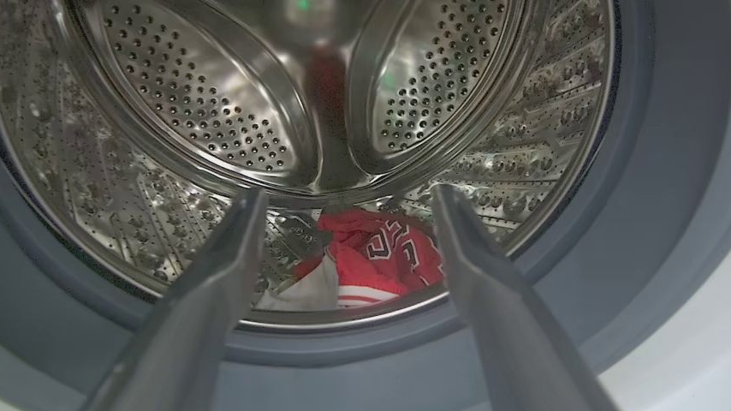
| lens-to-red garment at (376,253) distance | 414 mm |
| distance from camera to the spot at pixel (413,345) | 289 mm |
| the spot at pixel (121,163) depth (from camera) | 467 mm |
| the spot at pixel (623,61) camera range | 197 mm |
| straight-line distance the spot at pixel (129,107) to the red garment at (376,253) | 351 mm |
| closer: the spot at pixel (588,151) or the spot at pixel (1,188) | the spot at pixel (1,188) |
